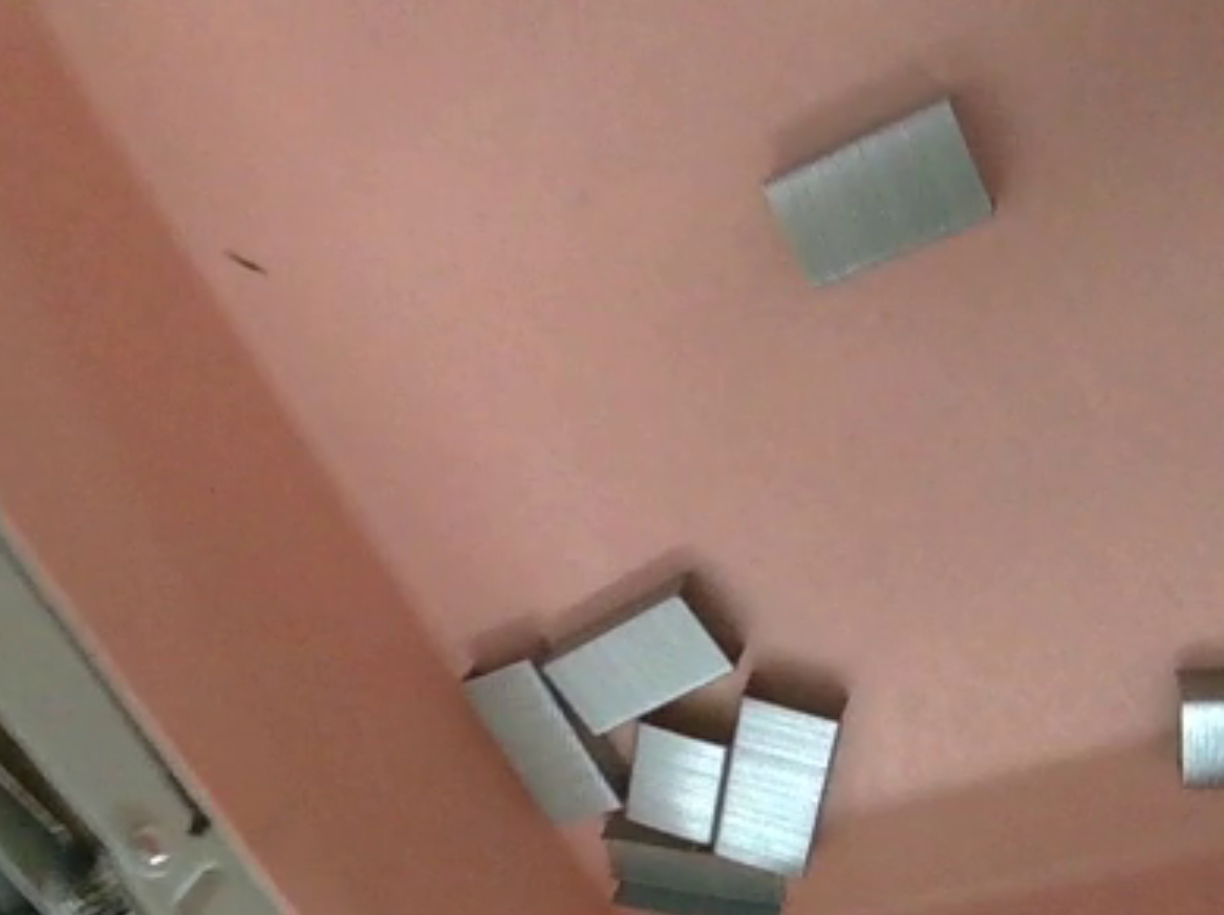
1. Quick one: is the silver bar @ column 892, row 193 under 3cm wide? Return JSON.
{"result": true}
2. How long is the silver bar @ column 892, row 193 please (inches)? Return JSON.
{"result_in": 0.8}
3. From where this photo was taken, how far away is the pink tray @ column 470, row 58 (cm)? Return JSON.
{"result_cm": 13.8}
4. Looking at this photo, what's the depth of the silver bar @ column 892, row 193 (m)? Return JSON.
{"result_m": 0.122}
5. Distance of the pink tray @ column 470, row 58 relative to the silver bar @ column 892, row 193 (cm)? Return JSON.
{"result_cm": 4.9}
